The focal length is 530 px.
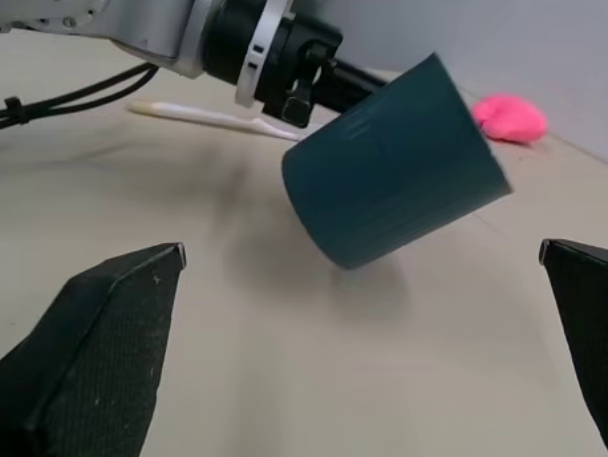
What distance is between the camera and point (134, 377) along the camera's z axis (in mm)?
79

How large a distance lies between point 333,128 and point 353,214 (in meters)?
0.041

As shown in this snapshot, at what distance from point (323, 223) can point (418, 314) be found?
85 mm

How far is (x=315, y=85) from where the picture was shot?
0.282 m

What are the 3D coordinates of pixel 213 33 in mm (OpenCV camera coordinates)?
(-48, -103, 280)

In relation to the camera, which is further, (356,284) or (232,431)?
(356,284)

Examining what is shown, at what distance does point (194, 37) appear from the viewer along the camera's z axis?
279 mm

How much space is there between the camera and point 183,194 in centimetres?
34.3

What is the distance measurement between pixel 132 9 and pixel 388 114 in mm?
146

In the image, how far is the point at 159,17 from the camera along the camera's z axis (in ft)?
0.900

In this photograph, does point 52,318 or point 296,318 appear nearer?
point 52,318

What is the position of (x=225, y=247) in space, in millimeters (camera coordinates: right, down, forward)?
(-44, 11, 301)

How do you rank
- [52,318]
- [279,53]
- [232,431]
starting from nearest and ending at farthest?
[52,318] < [232,431] < [279,53]

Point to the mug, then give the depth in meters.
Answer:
[389,165], 0.225 meters

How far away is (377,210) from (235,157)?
0.677ft

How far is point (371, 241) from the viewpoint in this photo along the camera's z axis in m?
0.242

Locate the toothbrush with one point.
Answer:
(210,117)

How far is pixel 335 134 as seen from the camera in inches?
9.33

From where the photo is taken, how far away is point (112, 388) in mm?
72
